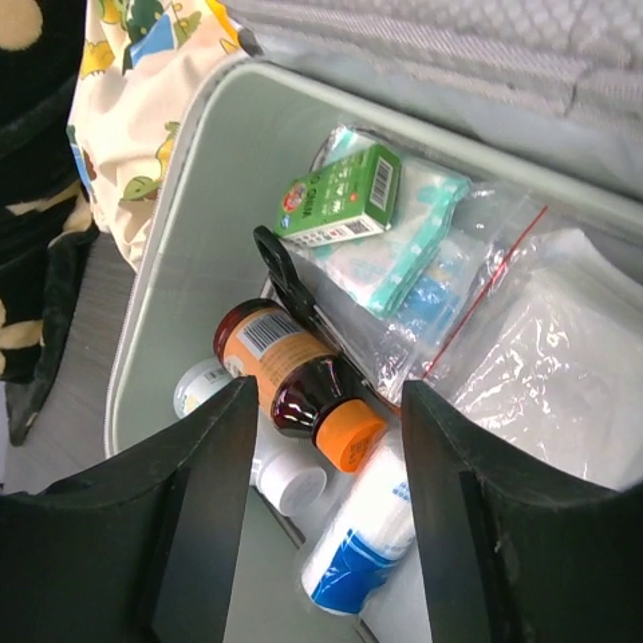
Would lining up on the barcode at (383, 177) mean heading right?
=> yes
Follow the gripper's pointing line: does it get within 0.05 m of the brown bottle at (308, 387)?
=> no
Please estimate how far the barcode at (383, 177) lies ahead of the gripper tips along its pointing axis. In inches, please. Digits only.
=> 4.1
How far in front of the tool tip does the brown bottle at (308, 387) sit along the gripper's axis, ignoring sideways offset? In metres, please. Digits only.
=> 0.046
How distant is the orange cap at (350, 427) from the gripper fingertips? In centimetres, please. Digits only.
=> 7.4
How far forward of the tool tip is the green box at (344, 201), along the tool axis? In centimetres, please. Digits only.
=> 9.6
